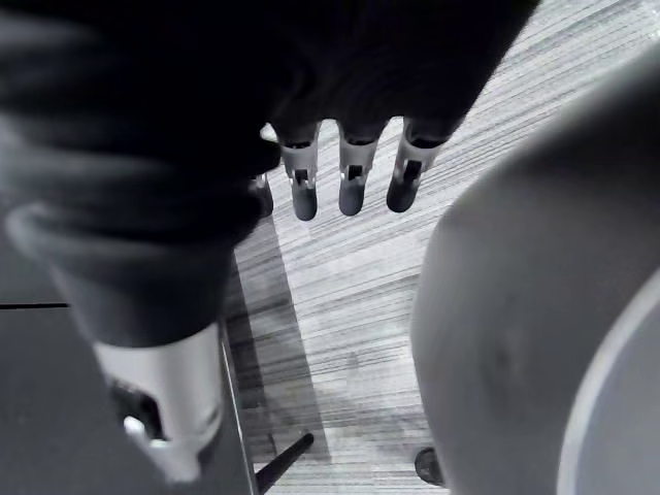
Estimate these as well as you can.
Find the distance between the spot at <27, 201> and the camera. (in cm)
4.8 cm
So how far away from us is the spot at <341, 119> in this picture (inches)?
3.2 in
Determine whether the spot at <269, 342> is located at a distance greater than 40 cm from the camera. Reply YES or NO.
YES
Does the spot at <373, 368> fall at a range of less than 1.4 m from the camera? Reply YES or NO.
YES
